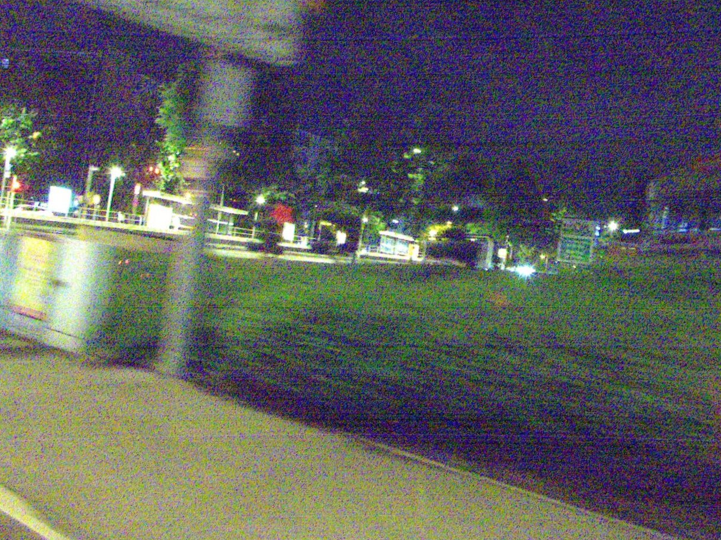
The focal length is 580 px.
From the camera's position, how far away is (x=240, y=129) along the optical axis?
575cm

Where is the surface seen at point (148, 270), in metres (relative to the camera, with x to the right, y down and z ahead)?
(-4.11, -0.01, 11.30)

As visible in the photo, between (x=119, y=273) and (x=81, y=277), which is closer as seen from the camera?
(x=81, y=277)

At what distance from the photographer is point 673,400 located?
3.84m

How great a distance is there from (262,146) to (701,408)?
90.9 ft

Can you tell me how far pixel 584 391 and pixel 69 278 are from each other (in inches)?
209

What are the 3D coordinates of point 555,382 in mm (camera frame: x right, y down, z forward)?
(1328, 736, 3958)

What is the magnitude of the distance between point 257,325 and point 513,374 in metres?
2.20

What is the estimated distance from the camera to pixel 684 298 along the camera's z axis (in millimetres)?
5587

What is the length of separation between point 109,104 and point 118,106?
1589 mm

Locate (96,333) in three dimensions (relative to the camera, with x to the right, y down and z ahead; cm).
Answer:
(-288, 66, 634)

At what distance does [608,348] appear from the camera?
4308 mm

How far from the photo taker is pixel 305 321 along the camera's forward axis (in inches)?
199

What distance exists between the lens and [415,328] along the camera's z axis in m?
4.92

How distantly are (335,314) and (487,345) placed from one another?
1331mm

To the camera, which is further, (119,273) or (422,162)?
(422,162)

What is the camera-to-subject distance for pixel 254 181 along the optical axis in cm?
3133

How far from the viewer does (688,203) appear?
54.5 m

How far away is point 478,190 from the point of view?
1232cm

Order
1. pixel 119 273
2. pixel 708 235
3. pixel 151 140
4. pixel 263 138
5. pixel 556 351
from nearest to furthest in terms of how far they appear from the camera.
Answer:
pixel 556 351
pixel 119 273
pixel 263 138
pixel 708 235
pixel 151 140

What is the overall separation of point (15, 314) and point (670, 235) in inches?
2093

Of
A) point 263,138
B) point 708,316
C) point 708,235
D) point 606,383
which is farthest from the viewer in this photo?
point 708,235

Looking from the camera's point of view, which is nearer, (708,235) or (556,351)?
(556,351)
